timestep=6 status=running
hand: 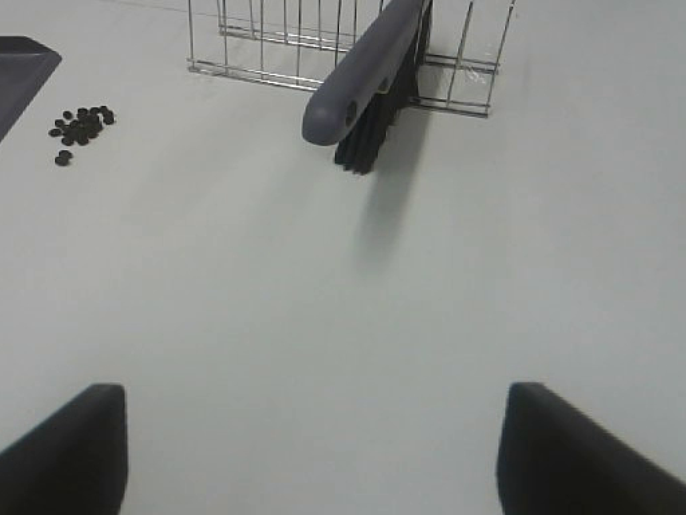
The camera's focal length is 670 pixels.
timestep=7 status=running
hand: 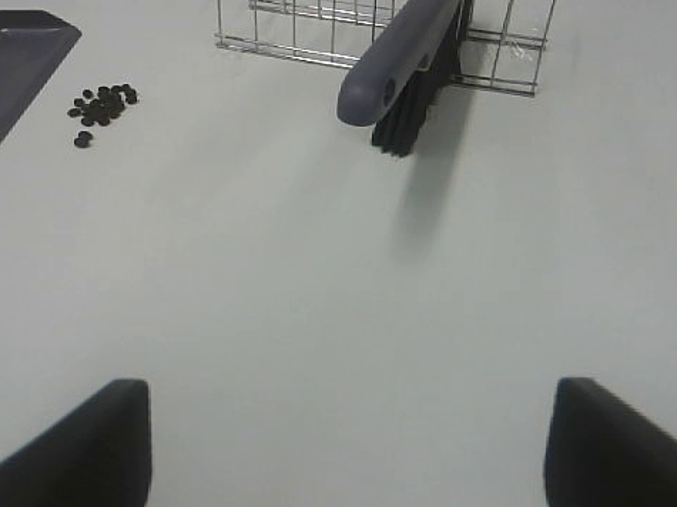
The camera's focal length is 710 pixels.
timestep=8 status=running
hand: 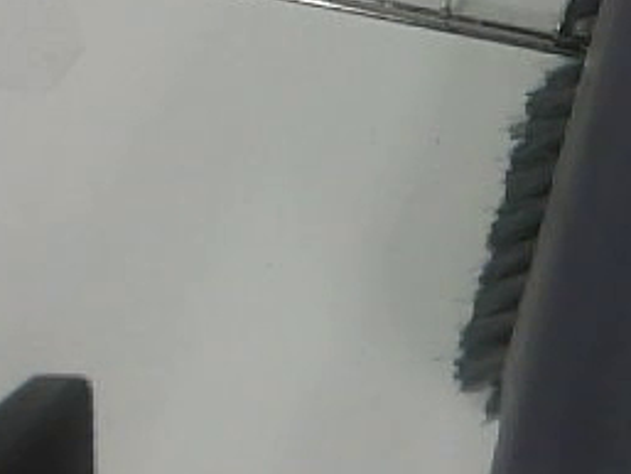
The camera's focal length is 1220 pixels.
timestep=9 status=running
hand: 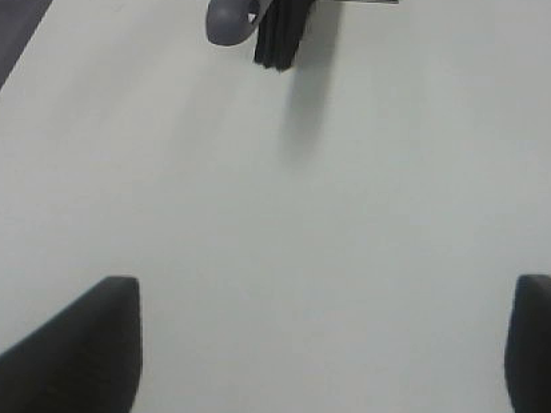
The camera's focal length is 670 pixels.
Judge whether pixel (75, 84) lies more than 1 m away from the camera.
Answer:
no
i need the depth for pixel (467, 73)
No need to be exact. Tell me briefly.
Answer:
Looks like 0.56 m.
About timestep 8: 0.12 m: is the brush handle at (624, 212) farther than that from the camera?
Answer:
yes
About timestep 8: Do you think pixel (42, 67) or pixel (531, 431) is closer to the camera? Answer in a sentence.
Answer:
That would be pixel (531, 431).
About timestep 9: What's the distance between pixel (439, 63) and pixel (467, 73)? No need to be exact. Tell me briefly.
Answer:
roughly 0.03 m
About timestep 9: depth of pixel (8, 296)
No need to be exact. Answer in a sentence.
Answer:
The camera is 0.44 m from pixel (8, 296).
